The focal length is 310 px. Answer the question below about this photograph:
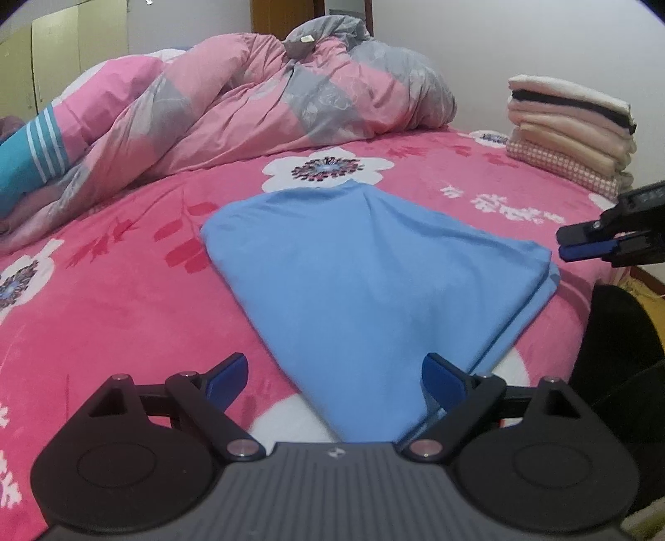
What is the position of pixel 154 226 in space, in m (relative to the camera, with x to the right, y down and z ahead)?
(-0.260, -0.087, 0.391)

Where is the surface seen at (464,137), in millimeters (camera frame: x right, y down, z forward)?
(376, -432, 777)

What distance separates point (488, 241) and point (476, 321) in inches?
3.97

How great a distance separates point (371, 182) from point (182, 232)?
10.80 inches

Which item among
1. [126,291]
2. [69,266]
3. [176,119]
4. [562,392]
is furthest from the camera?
[176,119]

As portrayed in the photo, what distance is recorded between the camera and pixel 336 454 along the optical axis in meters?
0.061

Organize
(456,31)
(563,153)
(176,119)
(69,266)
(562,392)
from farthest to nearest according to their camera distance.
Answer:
(456,31), (176,119), (563,153), (69,266), (562,392)

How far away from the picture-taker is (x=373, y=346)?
18.6cm

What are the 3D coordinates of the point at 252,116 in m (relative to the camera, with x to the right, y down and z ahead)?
(-0.184, -0.377, 0.601)

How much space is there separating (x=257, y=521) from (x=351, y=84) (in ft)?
2.612

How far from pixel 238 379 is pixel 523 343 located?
18.4cm

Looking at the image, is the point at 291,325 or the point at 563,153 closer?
the point at 291,325

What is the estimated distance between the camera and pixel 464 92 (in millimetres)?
1426

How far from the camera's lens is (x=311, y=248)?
282mm

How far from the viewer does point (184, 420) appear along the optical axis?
0.261ft

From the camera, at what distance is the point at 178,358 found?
19.3 centimetres

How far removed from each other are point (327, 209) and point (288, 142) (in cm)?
36.2

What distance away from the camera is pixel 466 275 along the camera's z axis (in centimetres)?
22.8

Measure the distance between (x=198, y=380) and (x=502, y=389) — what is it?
105 mm

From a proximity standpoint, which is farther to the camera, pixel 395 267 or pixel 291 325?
pixel 395 267

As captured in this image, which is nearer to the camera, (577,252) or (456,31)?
(577,252)

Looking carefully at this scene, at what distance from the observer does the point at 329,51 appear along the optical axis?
71.5cm

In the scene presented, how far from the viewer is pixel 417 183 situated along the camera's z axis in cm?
42.9
